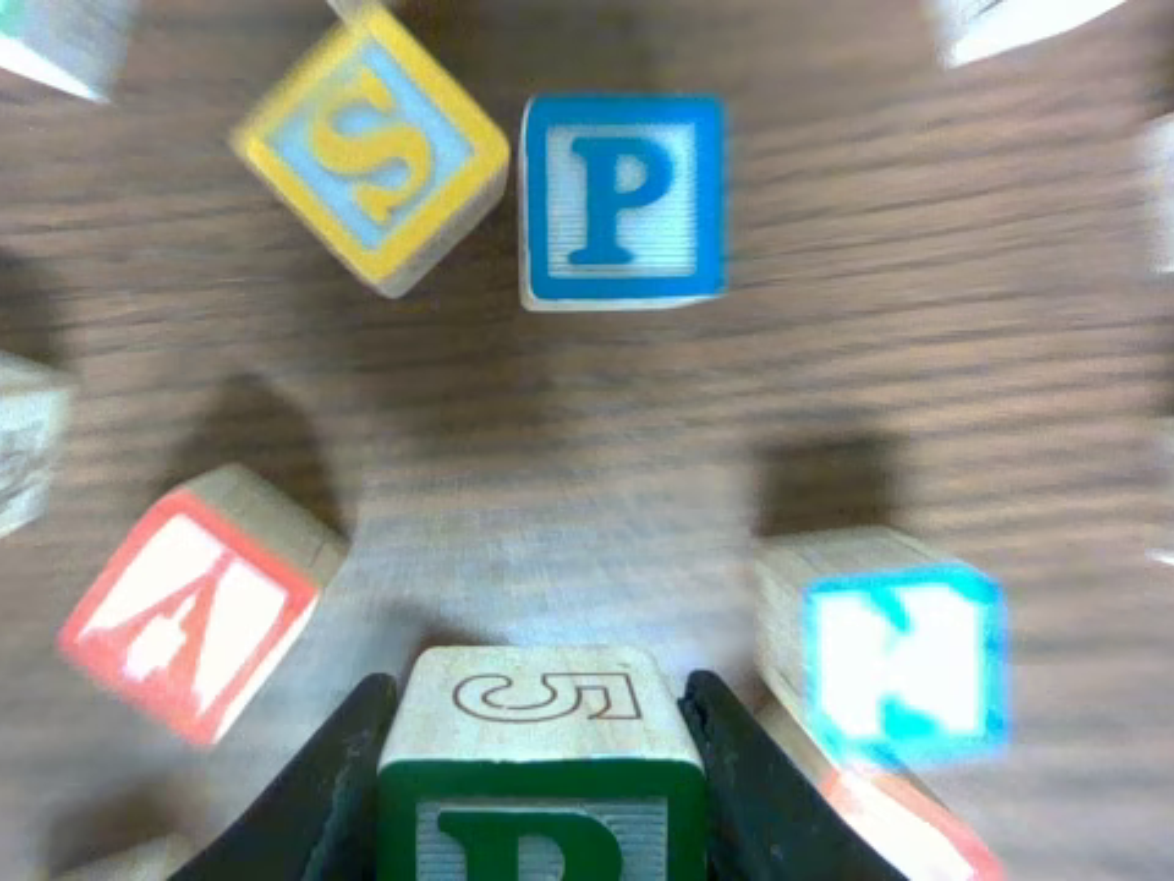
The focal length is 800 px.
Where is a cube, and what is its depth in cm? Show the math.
Pixel: (544, 767)
Edges: (380, 763), (700, 763)
Span in pixels = 700 - 380 = 320 px
True span: about 3.1 cm
Distance from the camera = focal length * true span / span in pixels = 800 * 3.1 / 320 = 7.8 cm
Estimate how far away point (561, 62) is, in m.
0.148
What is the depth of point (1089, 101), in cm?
15.3
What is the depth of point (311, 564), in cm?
13.3
